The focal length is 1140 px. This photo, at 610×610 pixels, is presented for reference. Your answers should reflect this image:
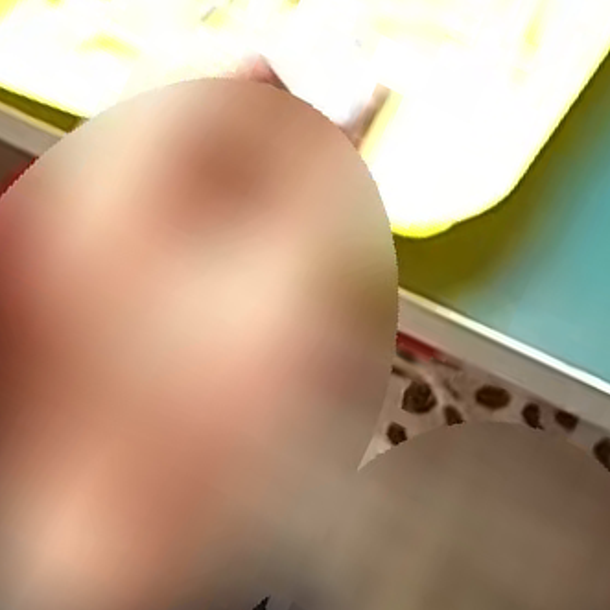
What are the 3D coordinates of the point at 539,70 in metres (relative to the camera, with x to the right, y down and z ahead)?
(0.088, -0.089, 0.419)

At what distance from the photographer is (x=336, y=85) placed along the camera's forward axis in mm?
431

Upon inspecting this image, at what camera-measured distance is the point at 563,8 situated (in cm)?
43.4

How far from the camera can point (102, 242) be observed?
251mm

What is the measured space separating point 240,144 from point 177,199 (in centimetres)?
1.8

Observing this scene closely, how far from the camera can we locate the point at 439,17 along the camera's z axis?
17.48 inches

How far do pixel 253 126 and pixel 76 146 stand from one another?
0.037m

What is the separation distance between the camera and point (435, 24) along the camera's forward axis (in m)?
0.443

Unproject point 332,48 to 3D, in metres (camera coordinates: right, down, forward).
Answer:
(0.011, -0.100, 0.439)

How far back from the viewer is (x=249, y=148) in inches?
9.69

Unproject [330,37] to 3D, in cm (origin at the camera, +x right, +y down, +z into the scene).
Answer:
(1.0, -10.5, 44.1)

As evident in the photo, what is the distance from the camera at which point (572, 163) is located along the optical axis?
0.374 meters

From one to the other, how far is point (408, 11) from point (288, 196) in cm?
21.9

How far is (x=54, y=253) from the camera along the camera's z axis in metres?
0.251

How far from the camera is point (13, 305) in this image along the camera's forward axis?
255mm
